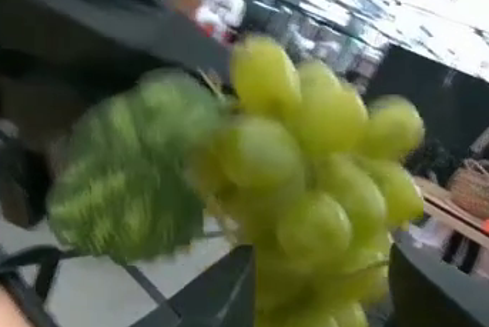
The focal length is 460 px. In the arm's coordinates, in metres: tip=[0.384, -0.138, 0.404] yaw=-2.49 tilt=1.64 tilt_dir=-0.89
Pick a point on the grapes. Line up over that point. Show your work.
Grapes: pixel (311, 199)
Where the gripper would land: (321, 261)
Gap right in the image ≈ -0.008 m
Gap up in the image ≈ 0.003 m
Image right, in the arm's axes = (cos(yaw), sin(yaw)) = (cos(-2.49), sin(-2.49)) = (-0.795, -0.606)
Image up, in the arm's axes = (-sin(yaw), cos(yaw)) = (0.606, -0.795)
Move = gap right × image right + gap up × image up = -0.008 × (-0.795, -0.606) + 0.003 × (0.606, -0.795) = (0.008, 0.002) m
New position = tip + move = (0.384, -0.138) + (0.008, 0.002) = (0.392, -0.136) m
Distance to move = √(0.008² + 0.002²) = 0.008 m
Lined up already (within 0.02 m)? 0.008 < 0.02, so yes
